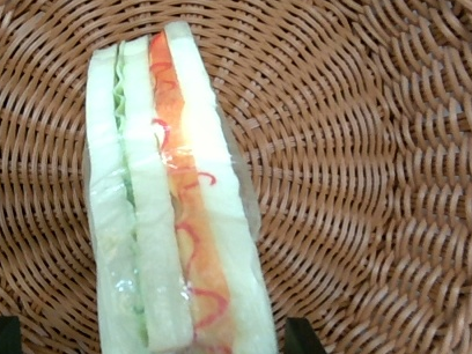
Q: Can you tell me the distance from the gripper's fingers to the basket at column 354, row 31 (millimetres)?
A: 168mm
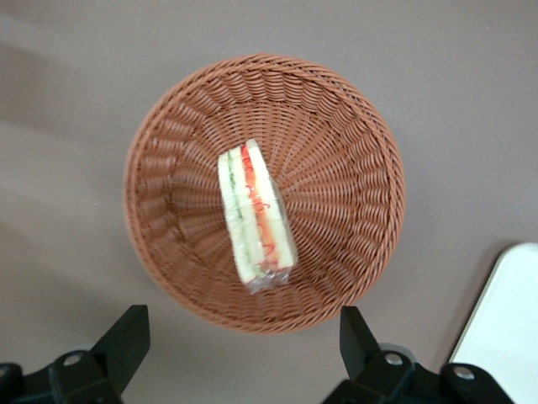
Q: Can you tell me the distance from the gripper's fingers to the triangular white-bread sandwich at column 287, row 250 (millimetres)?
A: 122mm
